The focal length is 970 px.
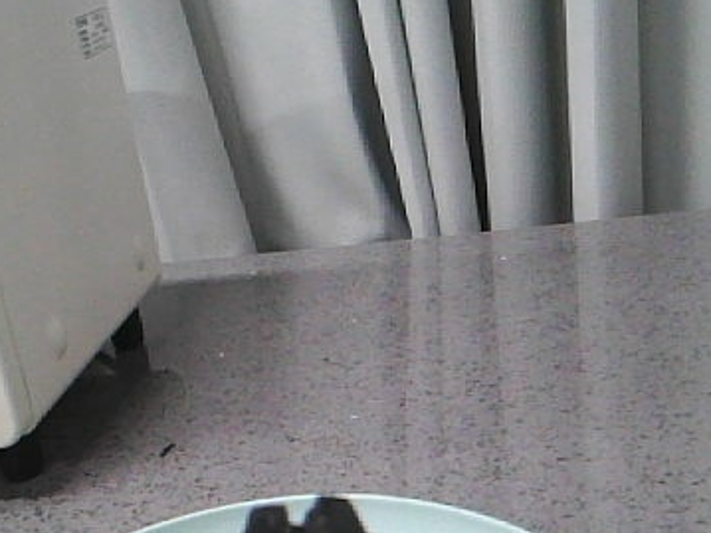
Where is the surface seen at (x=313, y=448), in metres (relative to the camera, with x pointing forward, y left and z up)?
(0.402, 0.017, -0.076)

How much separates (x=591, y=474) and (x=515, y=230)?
324mm

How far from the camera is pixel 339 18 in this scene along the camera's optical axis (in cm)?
67.8

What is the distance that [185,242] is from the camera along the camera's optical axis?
70.2 centimetres

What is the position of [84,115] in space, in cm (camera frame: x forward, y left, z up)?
(46.4, 13.0, 7.2)

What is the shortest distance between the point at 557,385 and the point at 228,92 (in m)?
0.38

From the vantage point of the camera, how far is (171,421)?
0.44 meters

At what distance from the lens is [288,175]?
0.72 meters

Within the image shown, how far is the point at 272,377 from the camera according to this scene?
0.48 m

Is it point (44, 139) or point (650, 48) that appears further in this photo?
point (650, 48)

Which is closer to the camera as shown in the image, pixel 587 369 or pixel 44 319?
pixel 44 319

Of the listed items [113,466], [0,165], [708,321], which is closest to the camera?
[0,165]

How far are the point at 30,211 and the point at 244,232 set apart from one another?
1.060 ft

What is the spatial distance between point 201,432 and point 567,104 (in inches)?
15.21

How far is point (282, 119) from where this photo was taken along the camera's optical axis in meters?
0.71

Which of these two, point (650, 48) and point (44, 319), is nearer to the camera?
point (44, 319)

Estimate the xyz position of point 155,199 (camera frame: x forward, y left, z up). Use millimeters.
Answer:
(693, 144, 48)

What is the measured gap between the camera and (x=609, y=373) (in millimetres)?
438

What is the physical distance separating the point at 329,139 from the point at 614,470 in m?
0.40

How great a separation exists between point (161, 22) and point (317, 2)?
10.8cm

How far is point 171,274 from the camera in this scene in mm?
673

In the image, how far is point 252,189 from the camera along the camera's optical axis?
2.393 feet

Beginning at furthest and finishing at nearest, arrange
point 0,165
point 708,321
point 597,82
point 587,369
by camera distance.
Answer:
point 597,82 > point 708,321 > point 587,369 > point 0,165
